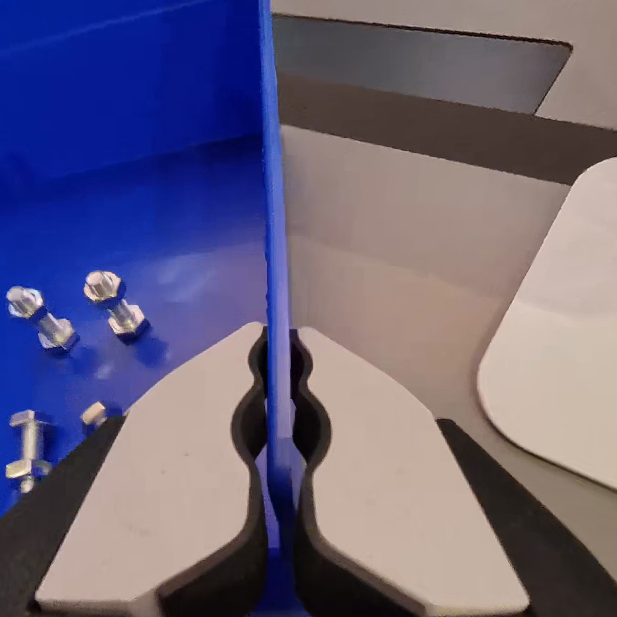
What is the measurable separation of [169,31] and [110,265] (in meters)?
0.130

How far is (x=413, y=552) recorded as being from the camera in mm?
68

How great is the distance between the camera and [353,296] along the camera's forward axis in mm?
247

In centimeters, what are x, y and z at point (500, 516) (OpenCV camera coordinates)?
(2.9, 3.2, 7.5)

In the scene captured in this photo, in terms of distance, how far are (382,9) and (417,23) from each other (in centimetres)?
3.7

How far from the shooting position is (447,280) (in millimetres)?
244

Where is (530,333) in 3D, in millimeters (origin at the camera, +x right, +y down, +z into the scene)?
(91, 12, 215)

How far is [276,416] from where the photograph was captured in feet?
0.363

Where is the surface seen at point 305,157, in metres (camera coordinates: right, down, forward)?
(-0.003, -0.087, 0.316)

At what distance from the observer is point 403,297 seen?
0.242 meters

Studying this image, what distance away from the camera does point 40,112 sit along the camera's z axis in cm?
31.0

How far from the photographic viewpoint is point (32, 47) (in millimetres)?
287

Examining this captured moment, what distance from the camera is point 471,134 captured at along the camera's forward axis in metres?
0.303

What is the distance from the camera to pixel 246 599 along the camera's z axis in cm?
7.2
